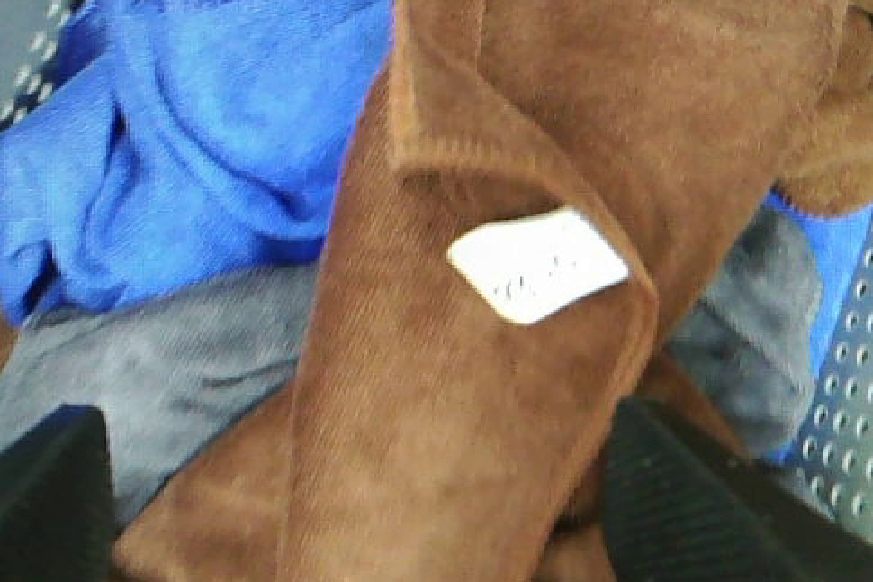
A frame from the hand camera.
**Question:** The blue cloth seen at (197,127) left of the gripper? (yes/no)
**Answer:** Yes.

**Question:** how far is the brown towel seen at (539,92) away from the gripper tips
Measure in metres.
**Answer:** 0.14

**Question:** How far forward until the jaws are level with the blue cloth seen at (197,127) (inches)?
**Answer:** 5

